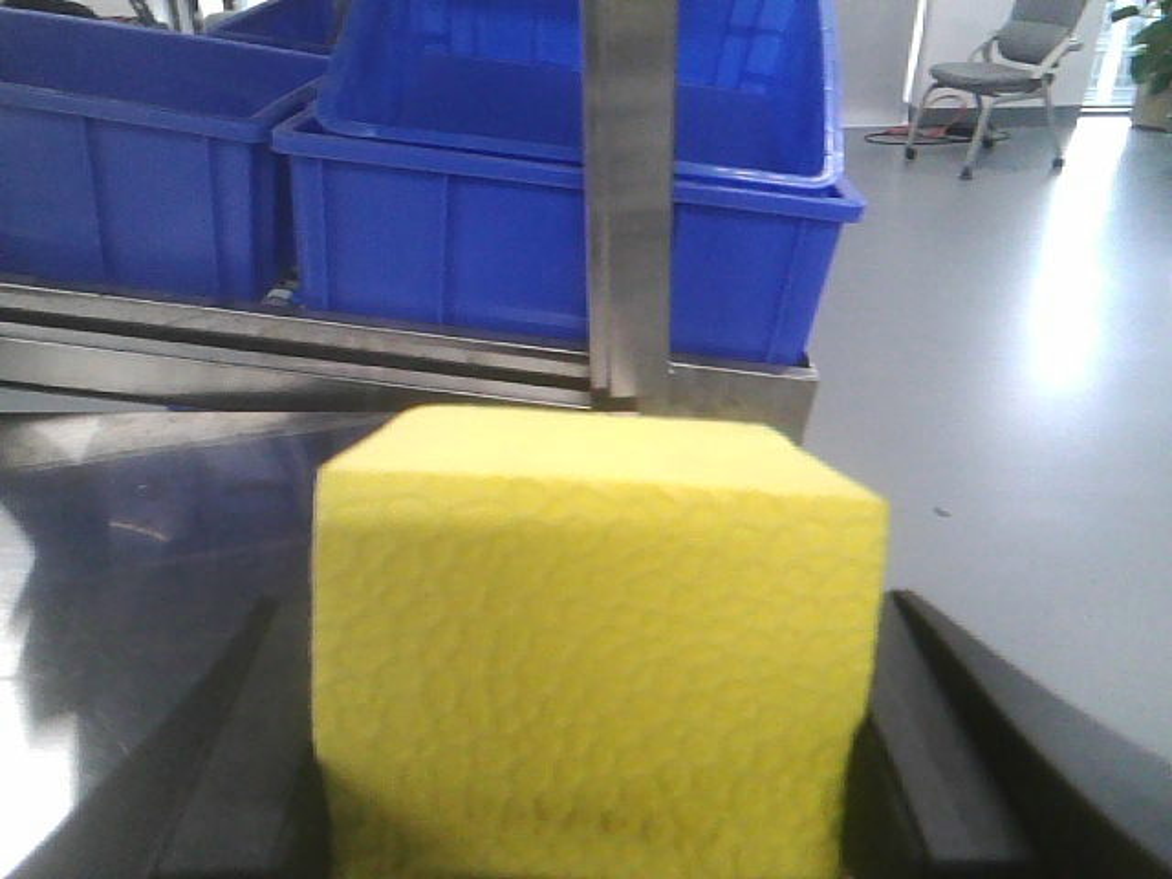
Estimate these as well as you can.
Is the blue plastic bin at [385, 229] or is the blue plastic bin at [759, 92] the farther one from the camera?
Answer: blue plastic bin at [759, 92]
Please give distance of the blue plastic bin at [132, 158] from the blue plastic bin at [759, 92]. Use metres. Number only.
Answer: 0.597
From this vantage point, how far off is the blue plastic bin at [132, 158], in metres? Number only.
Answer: 0.722
